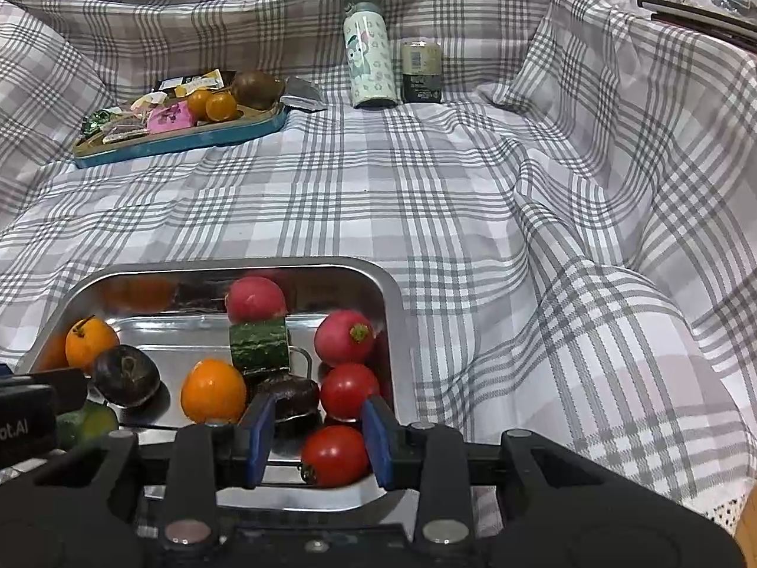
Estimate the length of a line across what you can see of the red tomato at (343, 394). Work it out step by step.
Physical size: about 3.4 cm
Endpoints: (328, 413), (367, 367)
Size in the image = sqrt((367 - 328)^2 + (413 - 367)^2) = 60 px
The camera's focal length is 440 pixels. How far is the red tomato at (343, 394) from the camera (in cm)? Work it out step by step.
Distance from the camera = focal length * physical size / size in the image = 440 * 3.4 / 60 = 24.9 cm
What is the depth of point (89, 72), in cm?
61.1
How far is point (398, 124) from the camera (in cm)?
52.3
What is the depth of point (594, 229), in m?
0.333
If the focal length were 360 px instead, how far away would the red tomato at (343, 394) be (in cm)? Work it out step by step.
Distance from the camera = focal length * physical size / size in the image = 360 * 3.4 / 60 = 20.4 cm
